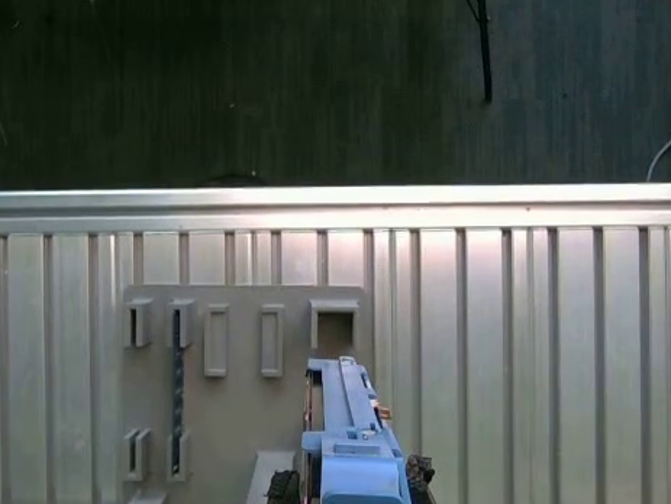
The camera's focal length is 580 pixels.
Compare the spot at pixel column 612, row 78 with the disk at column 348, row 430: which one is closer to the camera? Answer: The nearer one is the disk at column 348, row 430.
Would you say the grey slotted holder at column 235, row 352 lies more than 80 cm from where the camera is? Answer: No.
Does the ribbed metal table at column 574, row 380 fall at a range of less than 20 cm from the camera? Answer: No.
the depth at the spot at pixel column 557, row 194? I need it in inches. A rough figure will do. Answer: 20 in from the camera.
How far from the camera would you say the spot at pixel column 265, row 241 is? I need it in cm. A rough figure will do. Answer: It's 49 cm away.
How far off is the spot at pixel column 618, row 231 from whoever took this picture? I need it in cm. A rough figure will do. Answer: Depth: 50 cm.
